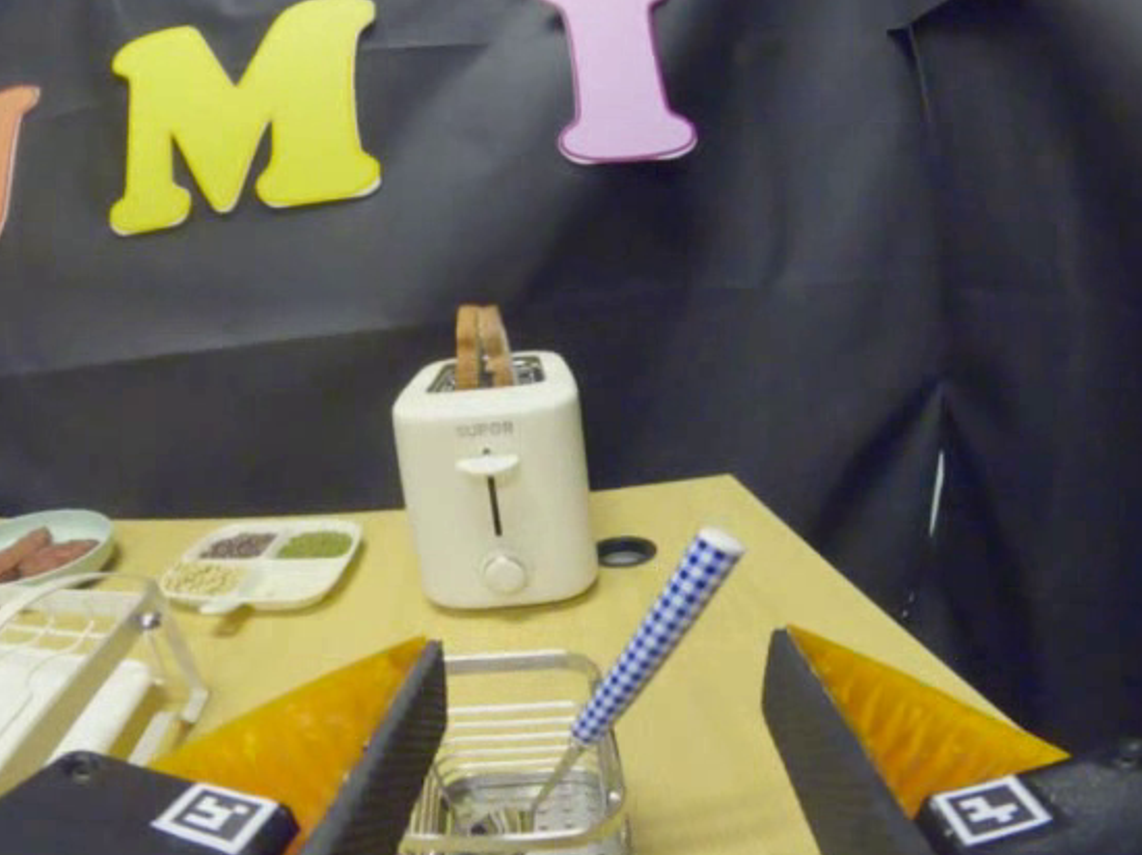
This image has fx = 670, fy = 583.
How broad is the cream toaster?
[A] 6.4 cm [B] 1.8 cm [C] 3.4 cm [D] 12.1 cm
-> [D]
